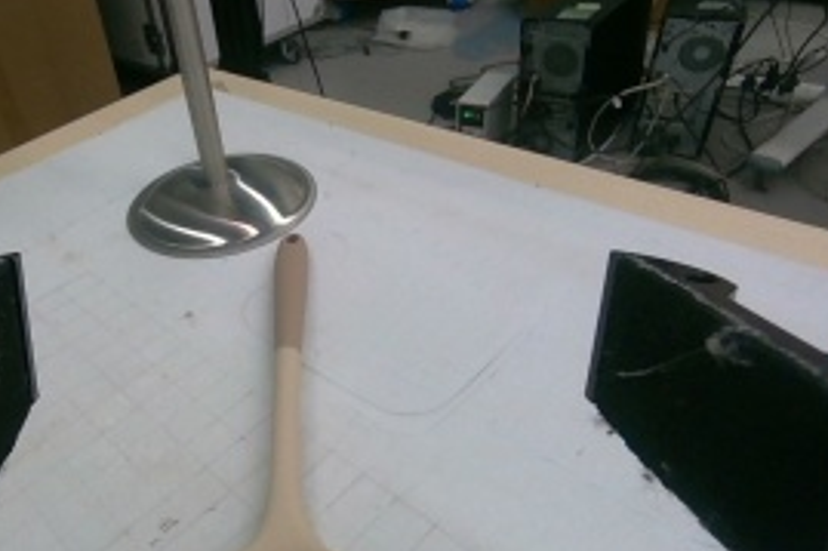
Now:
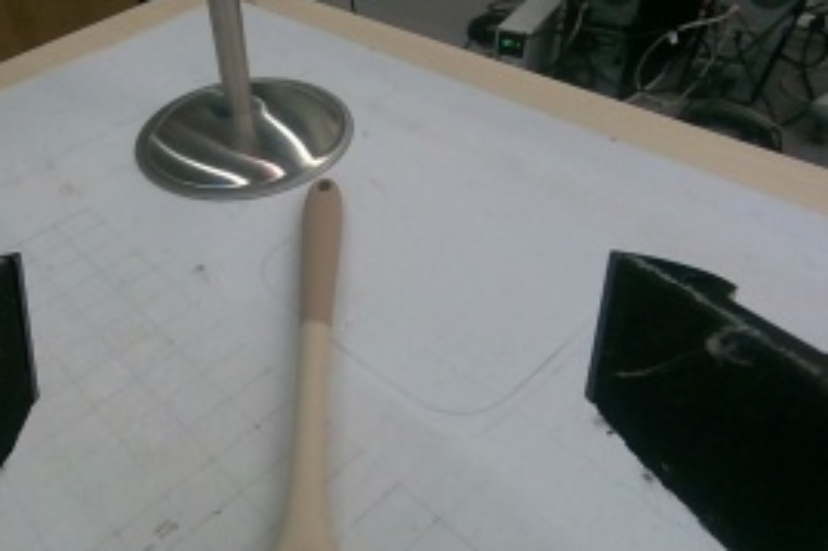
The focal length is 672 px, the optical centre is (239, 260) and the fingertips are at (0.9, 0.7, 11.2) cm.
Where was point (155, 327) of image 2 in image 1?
[151, 365]
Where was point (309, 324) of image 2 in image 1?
[281, 350]
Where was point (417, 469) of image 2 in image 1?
[376, 460]
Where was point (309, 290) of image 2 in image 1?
[281, 324]
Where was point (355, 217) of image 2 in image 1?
[320, 263]
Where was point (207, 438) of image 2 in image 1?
[200, 451]
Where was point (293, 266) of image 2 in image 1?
[268, 306]
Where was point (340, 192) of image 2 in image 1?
[306, 244]
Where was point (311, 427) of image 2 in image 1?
[286, 433]
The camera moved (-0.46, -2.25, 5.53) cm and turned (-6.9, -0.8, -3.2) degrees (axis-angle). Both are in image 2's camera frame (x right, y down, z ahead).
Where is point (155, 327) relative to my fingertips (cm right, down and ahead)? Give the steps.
Same point in image 1: (151, 365)
Lens distortion: small
With the camera's turn undone = (151, 365) rotated by (6.9, 0.8, 3.2) degrees = (158, 278)
Parallax in y = 278 − 327 = -49 px
Pixels from centre = 278 − 260 = 18 px
Depth = (focal length × move down − pixels from centre × move ahead) ÷ parallax = (672 × (-2.25) − 18 × 5.53) ÷ (-49) = (-1512 − 99.54) ÷ (-49) = -1611.54 ÷ (-49) = 32.9 cm
Right of the camera = (x − centre x) × depth ÷ focal length = (155 − 239) × 32.9 ÷ 672 = -4.1 cm
Down from the camera = (y − centre y) × depth ÷ focal length = (327 − 260) × 32.9 ÷ 672 = 3.3 cm
Offset = (right, down, depth) − fingertips = (-4.1, 3.3, 32.9) − (0.9, 0.7, 11.2) = (-5.0, 2.6, 21.7) cm
Between the fingers? no
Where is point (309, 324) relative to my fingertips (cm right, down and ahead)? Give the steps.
Same point in image 1: (281, 350)
Lens distortion: small
With the camera's turn undone = (281, 350) rotated by (6.9, 0.8, 3.2) degrees = (287, 271)
Parallax in y = 271 − 324 = -53 px
Pixels from centre = 271 − 260 = 11 px
Depth = (focal length × move down − pixels from centre × move ahead) ÷ parallax = (672 × (-2.25) − 11 × 5.53) ÷ (-53) = (-1512 − 60.83) ÷ (-53) = -1572.83 ÷ (-53) = 29.7 cm
Right of the camera = (x − centre x) × depth ÷ focal length = (309 − 239) × 29.7 ÷ 672 = 3.1 cm
Down from the camera = (y − centre y) × depth ÷ focal length = (324 − 260) × 29.7 ÷ 672 = 2.8 cm
Offset = (right, down, depth) − fingertips = (3.1, 2.8, 29.7) − (0.9, 0.7, 11.2) = (2.2, 2.1, 18.5) cm
Between the fingers? no
